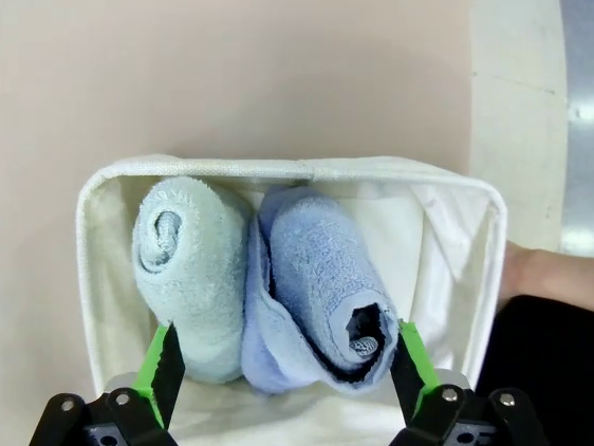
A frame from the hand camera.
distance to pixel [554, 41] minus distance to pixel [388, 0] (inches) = 36.7
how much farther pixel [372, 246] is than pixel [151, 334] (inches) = 2.7
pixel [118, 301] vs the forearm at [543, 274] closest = pixel [118, 301]
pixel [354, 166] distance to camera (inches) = 9.3
